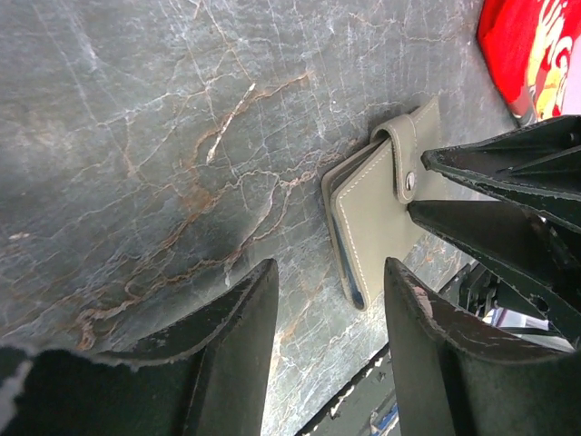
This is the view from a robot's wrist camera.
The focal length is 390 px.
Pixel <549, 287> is 9 centimeters above the table.
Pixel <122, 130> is 0 centimeters above the table.
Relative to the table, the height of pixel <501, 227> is 6 centimeters.
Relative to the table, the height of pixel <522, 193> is 7 centimeters.
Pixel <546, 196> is 8 centimeters above the table.
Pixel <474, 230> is 5 centimeters above the table.
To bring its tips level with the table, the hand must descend 3 centimeters.
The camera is 11 centimeters above the table.
